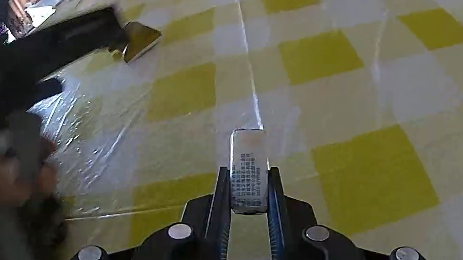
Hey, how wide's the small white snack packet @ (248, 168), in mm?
15 millimeters wide.

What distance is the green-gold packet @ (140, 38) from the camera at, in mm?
It's roughly 290 millimeters from the lens.

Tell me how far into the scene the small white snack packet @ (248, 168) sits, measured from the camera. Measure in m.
Roughly 0.11 meters.

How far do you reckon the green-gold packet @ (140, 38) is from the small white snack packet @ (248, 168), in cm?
Around 23 centimeters.

